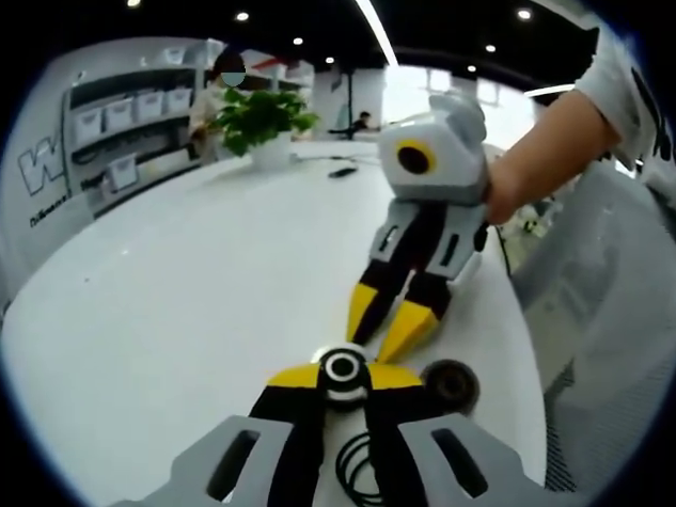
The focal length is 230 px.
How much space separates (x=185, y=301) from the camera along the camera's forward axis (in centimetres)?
19.0

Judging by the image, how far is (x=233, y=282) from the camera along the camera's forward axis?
0.22 m

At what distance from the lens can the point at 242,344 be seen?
6.07 inches

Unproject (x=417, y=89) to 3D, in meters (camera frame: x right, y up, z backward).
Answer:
(1.551, 3.287, -3.445)

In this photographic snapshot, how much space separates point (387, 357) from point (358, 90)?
5.03 metres

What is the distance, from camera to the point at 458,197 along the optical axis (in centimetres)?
14.6

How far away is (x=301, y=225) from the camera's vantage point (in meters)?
0.33

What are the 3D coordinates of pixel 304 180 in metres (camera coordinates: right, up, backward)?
(-0.084, 0.185, -0.553)

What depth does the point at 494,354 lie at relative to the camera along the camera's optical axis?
136 millimetres

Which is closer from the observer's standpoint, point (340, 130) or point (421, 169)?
point (421, 169)

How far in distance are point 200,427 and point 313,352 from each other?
10.0 centimetres

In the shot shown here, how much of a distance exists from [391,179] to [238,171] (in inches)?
30.07

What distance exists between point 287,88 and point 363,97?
164.8cm

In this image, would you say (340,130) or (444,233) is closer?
(444,233)

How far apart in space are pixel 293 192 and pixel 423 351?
0.41 metres

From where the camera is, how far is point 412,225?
17.3 cm

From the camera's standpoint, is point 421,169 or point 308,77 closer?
point 421,169

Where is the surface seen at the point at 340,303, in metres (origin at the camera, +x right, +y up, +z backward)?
(0.002, -0.044, -0.194)

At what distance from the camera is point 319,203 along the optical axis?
15.98 inches

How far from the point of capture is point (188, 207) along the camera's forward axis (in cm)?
44.1

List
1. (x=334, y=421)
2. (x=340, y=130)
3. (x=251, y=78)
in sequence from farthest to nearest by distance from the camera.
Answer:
(x=251, y=78), (x=340, y=130), (x=334, y=421)

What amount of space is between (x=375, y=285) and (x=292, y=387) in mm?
97

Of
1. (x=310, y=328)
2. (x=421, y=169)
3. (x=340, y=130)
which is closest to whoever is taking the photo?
(x=421, y=169)
